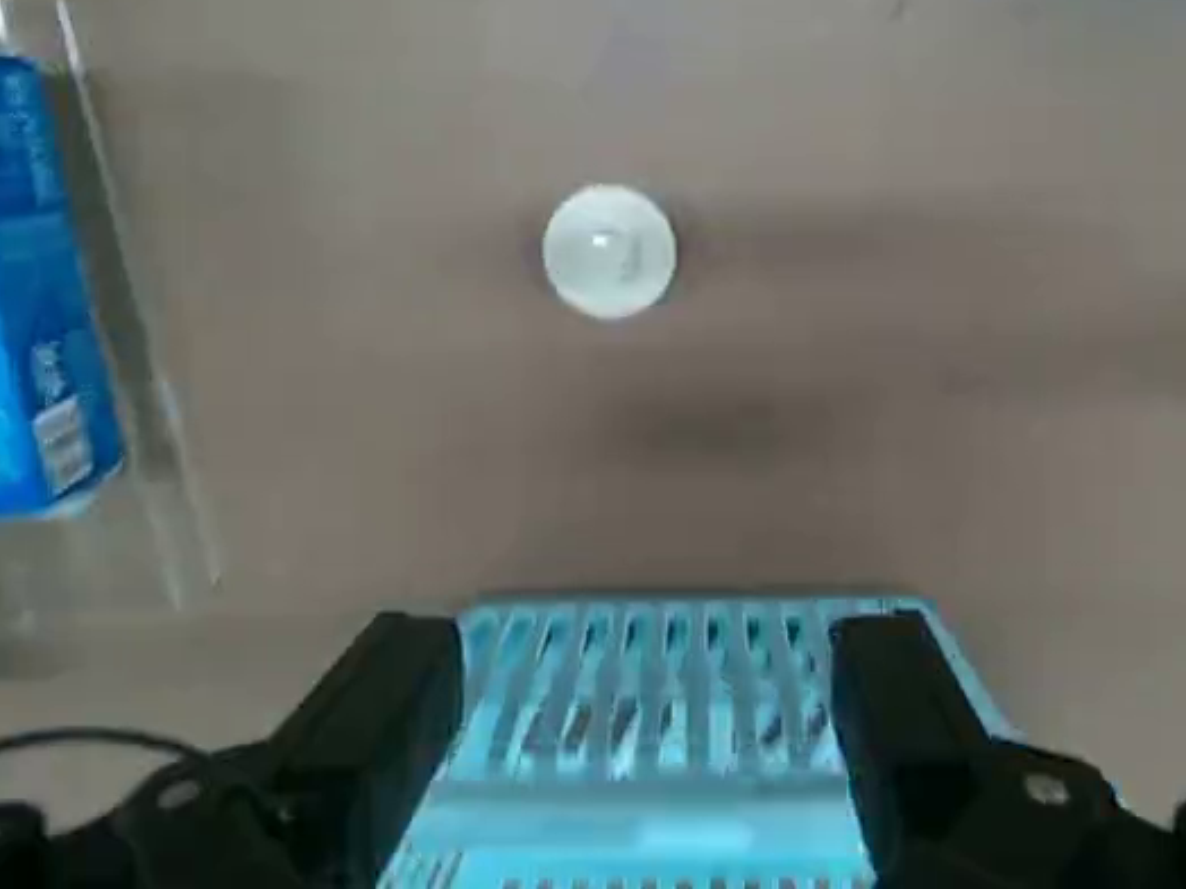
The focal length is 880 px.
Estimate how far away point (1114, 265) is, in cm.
40.9
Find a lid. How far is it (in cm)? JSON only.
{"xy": [612, 249], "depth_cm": 39.7}
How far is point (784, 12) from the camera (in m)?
0.375
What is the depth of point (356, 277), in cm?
40.6
